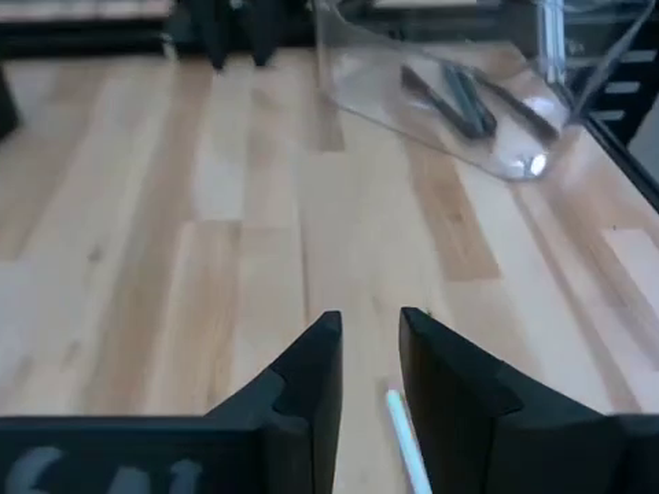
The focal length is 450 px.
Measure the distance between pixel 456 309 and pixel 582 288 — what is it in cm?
8.8

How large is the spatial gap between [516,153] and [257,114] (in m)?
0.241

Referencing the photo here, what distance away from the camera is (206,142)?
0.400 meters

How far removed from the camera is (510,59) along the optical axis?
1.655 feet

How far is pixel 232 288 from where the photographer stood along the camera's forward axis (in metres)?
0.288

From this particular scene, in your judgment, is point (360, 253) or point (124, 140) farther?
point (124, 140)

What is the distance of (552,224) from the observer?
329 mm

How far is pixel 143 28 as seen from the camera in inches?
20.95

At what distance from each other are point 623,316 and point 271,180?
26.6cm

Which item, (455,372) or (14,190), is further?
(14,190)

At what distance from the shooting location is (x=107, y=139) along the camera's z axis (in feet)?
1.324

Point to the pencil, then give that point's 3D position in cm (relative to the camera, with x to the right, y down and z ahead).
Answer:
(402, 432), at (3.7, 9.5, 22.5)

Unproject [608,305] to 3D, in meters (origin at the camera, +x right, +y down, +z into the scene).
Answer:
(0.177, 0.037, 0.280)

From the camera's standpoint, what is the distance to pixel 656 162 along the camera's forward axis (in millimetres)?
1708

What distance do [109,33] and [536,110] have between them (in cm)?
48.4

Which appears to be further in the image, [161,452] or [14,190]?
[14,190]

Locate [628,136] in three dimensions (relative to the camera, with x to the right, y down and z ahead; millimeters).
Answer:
(438, -162, 649)

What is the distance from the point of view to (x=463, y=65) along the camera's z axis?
0.484 meters
